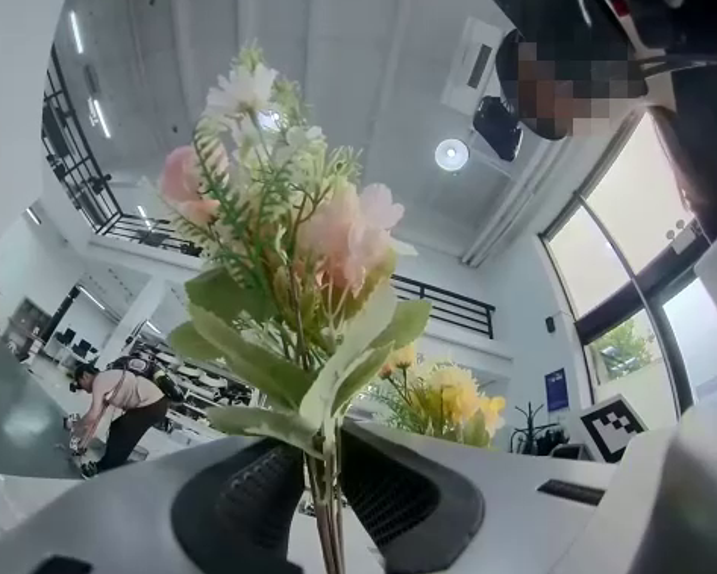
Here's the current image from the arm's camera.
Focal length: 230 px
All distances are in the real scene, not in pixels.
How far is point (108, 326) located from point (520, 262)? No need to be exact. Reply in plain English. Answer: The distance from point (108, 326) to point (520, 262) is 31 feet.
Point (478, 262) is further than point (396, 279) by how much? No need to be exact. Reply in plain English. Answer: The front-to-back separation from point (396, 279) back to point (478, 262) is 2 feet.
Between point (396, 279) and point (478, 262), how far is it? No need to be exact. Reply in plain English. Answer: Straight-line distance, point (478, 262) to point (396, 279): 6 feet.
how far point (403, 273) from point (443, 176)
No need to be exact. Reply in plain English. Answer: Going straight from point (403, 273) to point (443, 176) covers 7 feet.
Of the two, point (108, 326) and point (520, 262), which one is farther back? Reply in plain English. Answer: In terms of distance to the camera, between point (108, 326) and point (520, 262) the larger belongs to point (108, 326).
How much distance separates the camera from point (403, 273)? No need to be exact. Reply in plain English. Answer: The camera's distance to point (403, 273) comes out to 12 feet.
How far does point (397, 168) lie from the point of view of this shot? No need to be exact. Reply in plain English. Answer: In this image, the depth of point (397, 168) is roughly 14 feet.
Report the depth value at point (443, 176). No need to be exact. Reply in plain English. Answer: The picture puts point (443, 176) at a depth of 13 feet.
